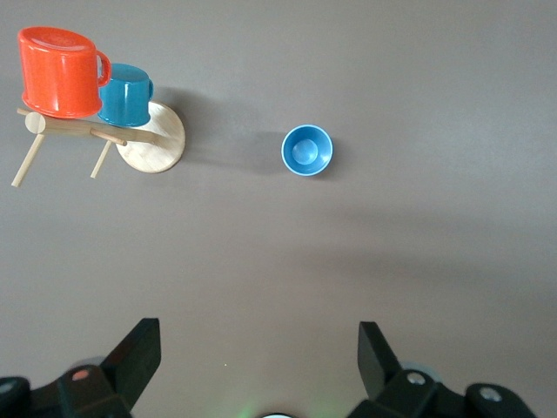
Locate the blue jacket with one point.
I don't see a blue jacket.
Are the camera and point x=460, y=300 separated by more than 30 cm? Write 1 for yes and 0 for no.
1
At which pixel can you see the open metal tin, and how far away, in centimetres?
I can't see the open metal tin here.
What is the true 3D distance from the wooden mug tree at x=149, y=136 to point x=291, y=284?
Around 38.9 cm
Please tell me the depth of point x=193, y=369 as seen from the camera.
Around 71.1 cm
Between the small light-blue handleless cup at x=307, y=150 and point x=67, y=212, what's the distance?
Around 48.9 cm
